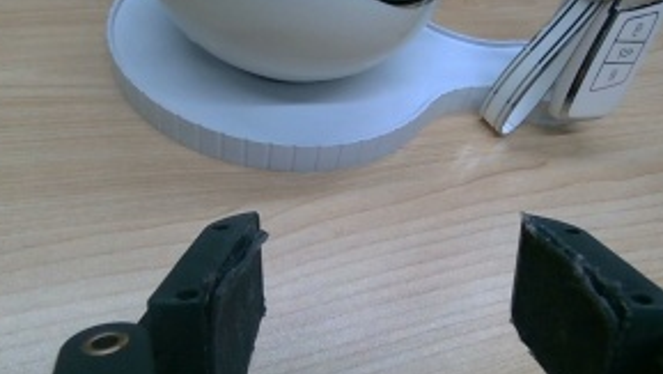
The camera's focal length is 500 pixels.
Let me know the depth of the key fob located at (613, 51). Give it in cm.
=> 23.4 cm
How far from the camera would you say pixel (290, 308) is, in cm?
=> 17.6 cm
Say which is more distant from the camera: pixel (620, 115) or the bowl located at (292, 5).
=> Pixel (620, 115)
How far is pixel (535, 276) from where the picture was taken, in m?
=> 0.091 m
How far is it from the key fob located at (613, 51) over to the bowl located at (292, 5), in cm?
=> 15.6 cm
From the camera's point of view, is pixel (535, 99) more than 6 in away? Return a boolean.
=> True
